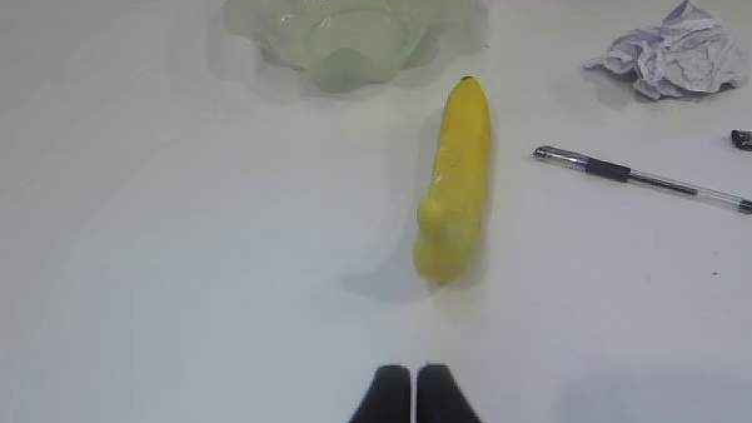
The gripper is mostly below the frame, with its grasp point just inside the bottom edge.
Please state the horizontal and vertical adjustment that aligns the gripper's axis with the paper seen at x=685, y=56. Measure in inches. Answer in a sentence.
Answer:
Go 8.2 in right and 1.6 in up.
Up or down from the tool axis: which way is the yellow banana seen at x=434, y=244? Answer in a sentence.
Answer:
Go down.
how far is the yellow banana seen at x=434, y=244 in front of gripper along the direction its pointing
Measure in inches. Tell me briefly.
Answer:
8.2 in or so.
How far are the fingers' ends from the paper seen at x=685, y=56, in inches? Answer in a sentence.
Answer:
The paper is 17.3 in away.
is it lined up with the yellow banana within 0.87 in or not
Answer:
no
